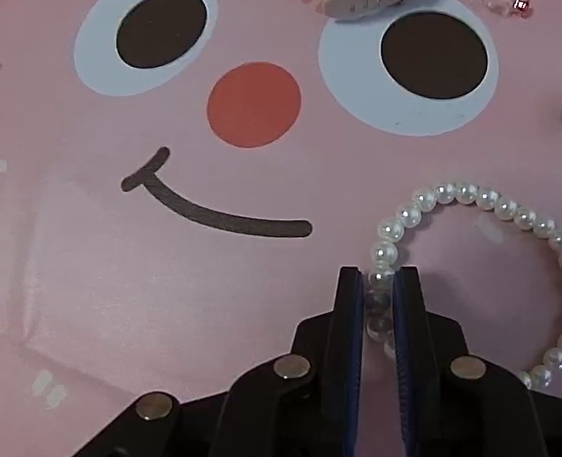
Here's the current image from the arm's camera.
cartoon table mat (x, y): (83, 258)
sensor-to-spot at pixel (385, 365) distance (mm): 130
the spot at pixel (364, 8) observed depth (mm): 152
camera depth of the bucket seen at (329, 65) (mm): not found
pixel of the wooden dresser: not in frame
